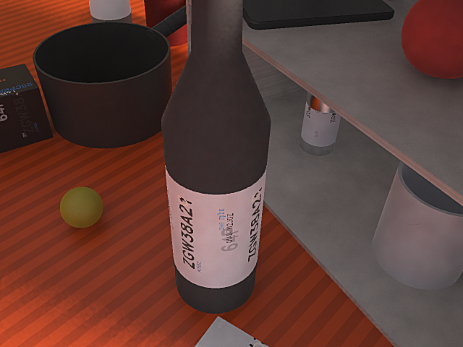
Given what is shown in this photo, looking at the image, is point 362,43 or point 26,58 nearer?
point 362,43

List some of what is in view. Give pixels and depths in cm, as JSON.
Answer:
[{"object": "pot", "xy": [105, 61], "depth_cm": 68.3}]

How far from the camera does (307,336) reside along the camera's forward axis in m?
0.402

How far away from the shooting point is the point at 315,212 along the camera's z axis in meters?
0.504

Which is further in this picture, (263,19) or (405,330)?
(263,19)

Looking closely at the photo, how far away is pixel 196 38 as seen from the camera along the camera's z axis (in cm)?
27.0

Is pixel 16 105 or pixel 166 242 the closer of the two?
pixel 166 242

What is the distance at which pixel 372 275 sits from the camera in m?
0.445

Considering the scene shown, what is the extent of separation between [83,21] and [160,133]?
392mm

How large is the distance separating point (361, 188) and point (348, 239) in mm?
83

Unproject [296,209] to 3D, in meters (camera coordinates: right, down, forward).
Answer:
(0.071, 0.039, 0.508)

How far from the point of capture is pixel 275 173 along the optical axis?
552 millimetres

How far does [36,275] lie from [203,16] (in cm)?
31.2

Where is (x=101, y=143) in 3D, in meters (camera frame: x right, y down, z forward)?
(-0.164, -0.038, 0.582)

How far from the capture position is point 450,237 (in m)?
0.384

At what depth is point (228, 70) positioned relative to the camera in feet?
0.910

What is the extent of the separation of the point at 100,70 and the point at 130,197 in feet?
0.847

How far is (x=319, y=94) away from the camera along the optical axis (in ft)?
1.209
